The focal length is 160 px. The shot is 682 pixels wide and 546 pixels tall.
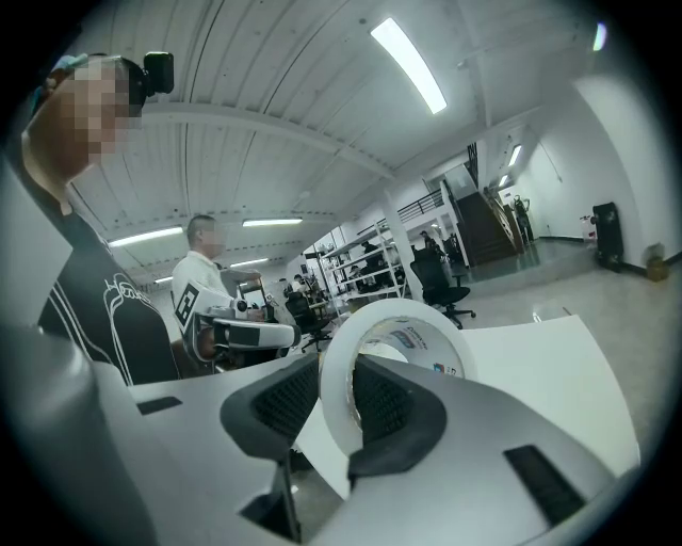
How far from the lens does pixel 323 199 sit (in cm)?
300.0

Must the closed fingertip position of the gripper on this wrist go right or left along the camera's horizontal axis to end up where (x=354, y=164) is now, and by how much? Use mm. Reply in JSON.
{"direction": "right", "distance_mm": 227}

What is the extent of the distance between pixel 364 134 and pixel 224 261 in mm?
4243

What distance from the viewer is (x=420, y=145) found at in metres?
1.991

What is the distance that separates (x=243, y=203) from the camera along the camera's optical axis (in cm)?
215.4

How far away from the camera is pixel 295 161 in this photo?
1.770 m

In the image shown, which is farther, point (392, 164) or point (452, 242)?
point (452, 242)

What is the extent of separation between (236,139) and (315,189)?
1.555 meters

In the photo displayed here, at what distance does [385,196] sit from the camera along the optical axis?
2851mm

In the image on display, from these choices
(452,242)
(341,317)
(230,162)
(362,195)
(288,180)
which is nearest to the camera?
(230,162)

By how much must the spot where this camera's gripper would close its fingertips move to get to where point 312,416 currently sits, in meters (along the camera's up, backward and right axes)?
(-0.300, -0.210, -0.060)

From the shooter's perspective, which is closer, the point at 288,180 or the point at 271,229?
the point at 288,180

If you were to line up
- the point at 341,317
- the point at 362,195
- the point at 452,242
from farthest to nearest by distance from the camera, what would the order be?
1. the point at 452,242
2. the point at 341,317
3. the point at 362,195

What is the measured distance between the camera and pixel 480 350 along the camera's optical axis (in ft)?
1.068

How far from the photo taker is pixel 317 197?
284.2 centimetres

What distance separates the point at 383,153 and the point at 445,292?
2192 millimetres

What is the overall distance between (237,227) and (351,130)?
99.58 inches

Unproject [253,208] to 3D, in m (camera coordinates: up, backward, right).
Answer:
(1.079, -2.399, -1.452)

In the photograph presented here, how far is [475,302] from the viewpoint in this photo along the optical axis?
1.969m

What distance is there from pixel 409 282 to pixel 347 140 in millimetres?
2542

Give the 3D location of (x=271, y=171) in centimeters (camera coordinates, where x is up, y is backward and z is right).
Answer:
(130.2, -176.8, -87.9)

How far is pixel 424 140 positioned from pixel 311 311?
11.010ft

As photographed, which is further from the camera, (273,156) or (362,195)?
(362,195)

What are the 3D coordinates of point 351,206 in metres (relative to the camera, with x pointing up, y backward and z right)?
(1.483, -3.423, 0.248)

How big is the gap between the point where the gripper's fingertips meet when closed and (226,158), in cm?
210.2

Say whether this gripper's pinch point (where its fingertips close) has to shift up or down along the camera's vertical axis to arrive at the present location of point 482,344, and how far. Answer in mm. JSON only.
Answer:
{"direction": "down", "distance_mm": 147}

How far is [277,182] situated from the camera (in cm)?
203.9
